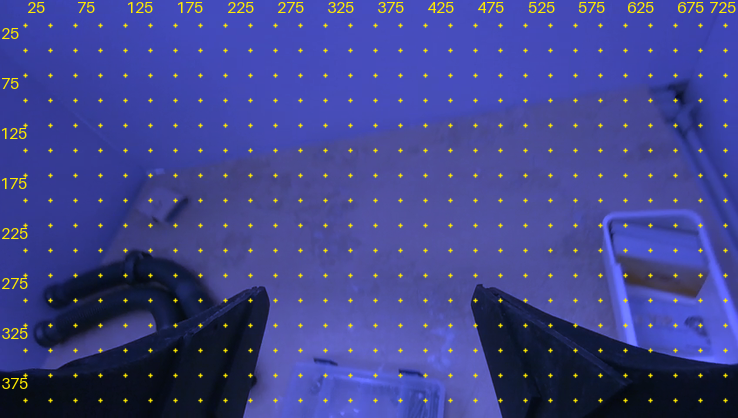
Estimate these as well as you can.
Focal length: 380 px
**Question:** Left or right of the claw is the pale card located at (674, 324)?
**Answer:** right

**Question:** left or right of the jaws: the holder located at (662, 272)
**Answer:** right

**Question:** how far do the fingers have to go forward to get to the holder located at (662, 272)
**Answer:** 17.9 centimeters

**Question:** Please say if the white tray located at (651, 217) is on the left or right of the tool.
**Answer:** right

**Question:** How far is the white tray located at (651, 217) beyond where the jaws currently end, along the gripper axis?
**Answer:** 23.3 centimeters

